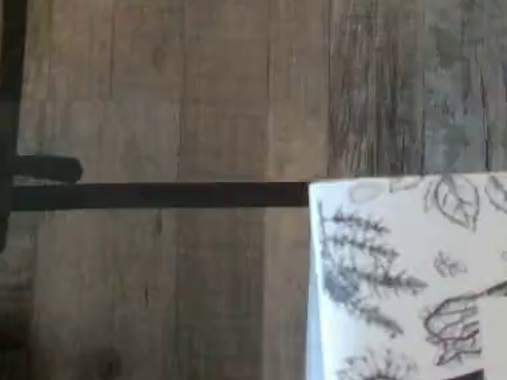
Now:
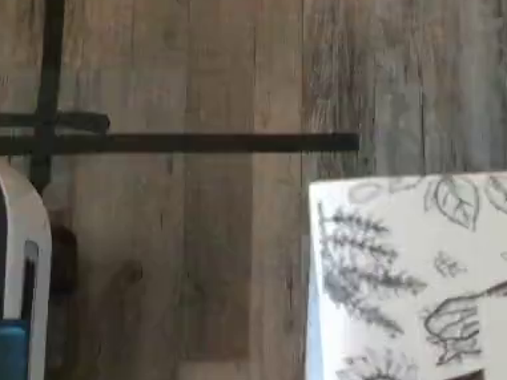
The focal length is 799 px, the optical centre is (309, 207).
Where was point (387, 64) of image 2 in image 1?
[441, 88]
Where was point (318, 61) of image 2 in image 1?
[350, 85]
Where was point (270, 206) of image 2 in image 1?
[287, 277]
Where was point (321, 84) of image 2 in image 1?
[353, 115]
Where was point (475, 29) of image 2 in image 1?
out of view
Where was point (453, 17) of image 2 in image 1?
out of view
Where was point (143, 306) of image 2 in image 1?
out of view
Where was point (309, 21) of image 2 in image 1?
[338, 33]
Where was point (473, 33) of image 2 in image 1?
out of view
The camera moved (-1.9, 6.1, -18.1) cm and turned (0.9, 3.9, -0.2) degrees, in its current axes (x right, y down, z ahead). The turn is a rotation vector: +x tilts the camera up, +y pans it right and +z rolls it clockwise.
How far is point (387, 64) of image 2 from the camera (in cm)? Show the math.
Match in image 1: (441, 88)
Lens distortion: small
With the camera's turn undone = (441, 88) rotated by (-0.9, -3.9, 0.2) degrees = (386, 102)
Parallax in y = 102 - 64 = 38 px
Pixels from centre = 102 - 207 = -105 px
Depth = (focal length * move down - pixels from centre * move ahead) / parallax = (799 * 6.1 - (-105) * (-18.1)) / 38 = (4873.9 - 1900.5) / 38 = 2973.4 / 38 = 78.2 cm
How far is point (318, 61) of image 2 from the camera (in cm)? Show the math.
Match in image 1: (350, 85)
Lens distortion: small
With the camera's turn undone = (350, 85) rotated by (-0.9, -3.9, 0.2) degrees = (296, 98)
Parallax in y = 98 - 61 = 37 px
Pixels from centre = 98 - 207 = -109 px
Depth = (focal length * move down - pixels from centre * move ahead) / parallax = (799 * 6.1 - (-109) * (-18.1)) / 37 = (4873.9 - 1972.9) / 37 = 2901 / 37 = 78.4 cm
